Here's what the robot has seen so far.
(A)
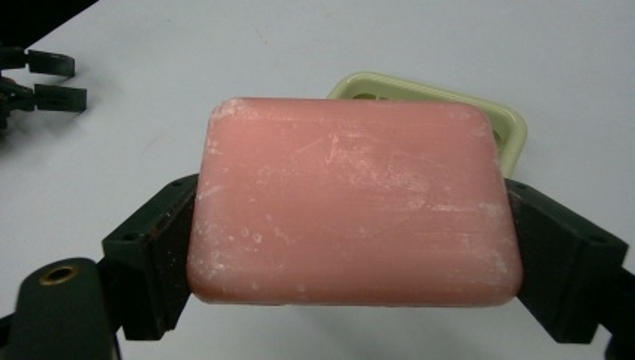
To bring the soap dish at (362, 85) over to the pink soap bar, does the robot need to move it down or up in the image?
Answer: Down
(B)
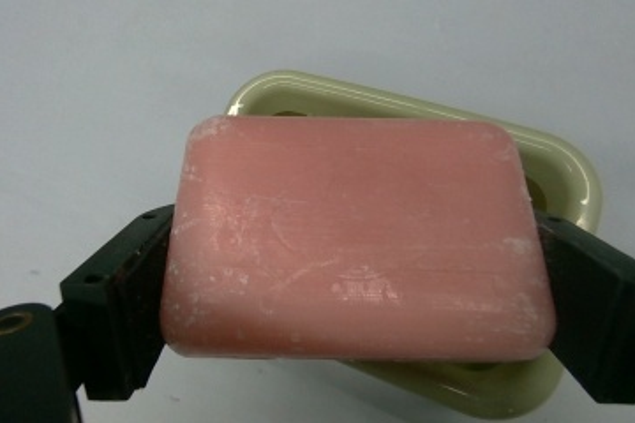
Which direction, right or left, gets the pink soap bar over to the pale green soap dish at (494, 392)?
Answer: Right
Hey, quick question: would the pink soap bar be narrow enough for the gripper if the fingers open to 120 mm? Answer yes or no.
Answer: Yes
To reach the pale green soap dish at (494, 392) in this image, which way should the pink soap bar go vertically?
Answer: Down
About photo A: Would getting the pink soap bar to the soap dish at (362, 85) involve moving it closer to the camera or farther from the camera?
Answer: Farther
